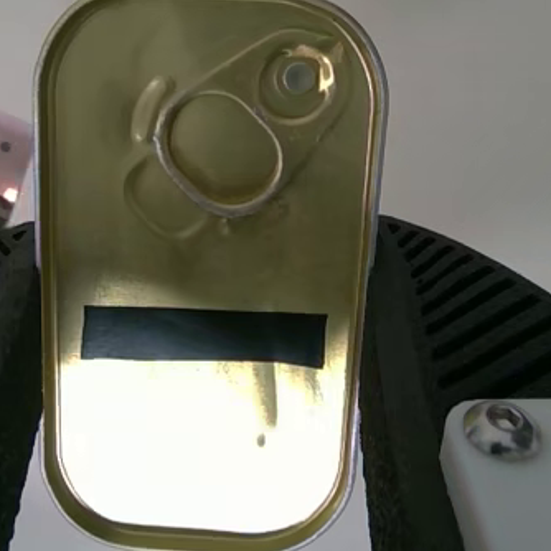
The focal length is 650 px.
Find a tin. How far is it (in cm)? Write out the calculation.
Pixel: (210, 419)
Opposite edges: (42, 269), (370, 269)
Apparent size = 370 − 42 = 328 px
True size ≈ 5.3 cm
Distance = focal length × true size ÷ apparent size = 650 × 5.3 ÷ 328 = 10.5 cm
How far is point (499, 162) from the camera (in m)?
0.23
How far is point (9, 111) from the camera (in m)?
0.23
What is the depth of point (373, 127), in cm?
10.1
